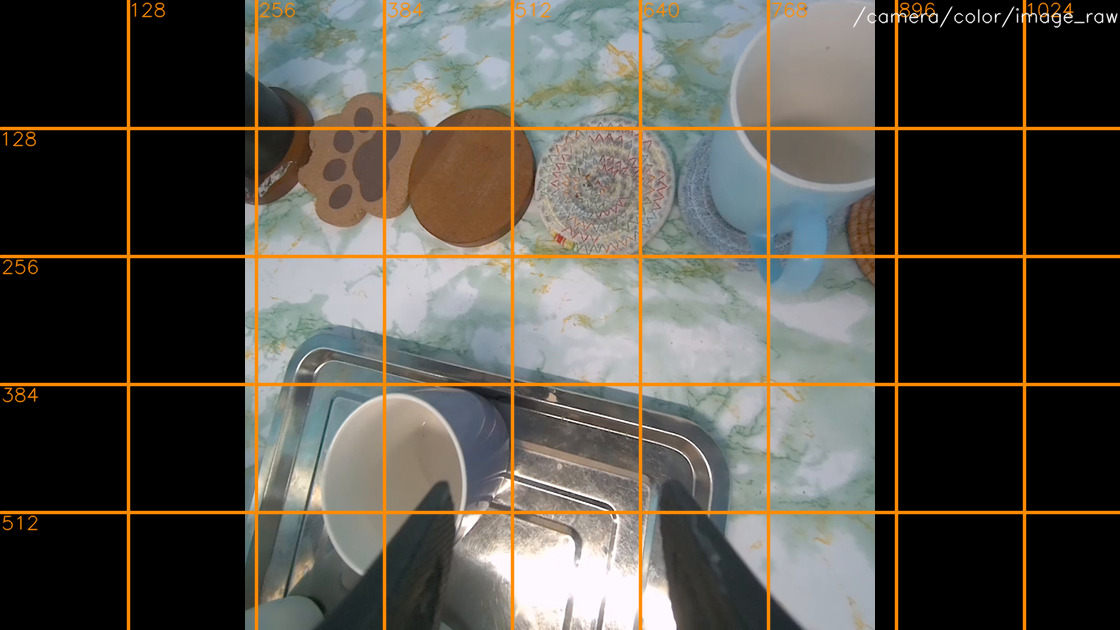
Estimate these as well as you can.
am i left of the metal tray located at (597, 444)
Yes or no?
Yes

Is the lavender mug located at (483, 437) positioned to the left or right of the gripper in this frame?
Left

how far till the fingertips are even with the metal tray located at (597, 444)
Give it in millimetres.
124 mm

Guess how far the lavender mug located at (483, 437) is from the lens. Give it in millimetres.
224 mm

